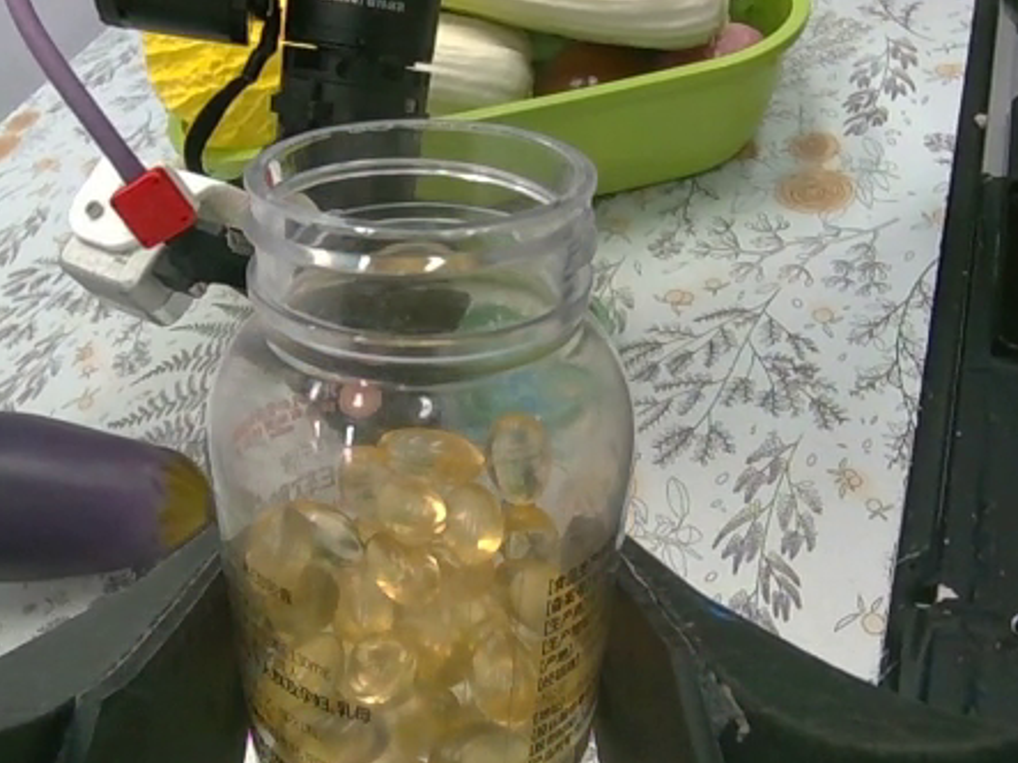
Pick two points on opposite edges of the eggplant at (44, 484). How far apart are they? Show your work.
True size ≈ 6.9 cm
Edge pixels: (44, 419), (44, 577)
Apparent size = 577 − 419 = 158 px
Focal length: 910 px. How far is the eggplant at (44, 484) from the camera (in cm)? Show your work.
Depth = focal length × true size ÷ apparent size = 910 × 6.9 ÷ 158 = 39.7 cm
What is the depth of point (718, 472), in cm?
37.5
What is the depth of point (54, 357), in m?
0.520
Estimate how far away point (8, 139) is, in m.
0.722
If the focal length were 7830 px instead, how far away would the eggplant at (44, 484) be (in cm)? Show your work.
Depth = focal length × true size ÷ apparent size = 7830 × 6.9 ÷ 158 = 341.9 cm
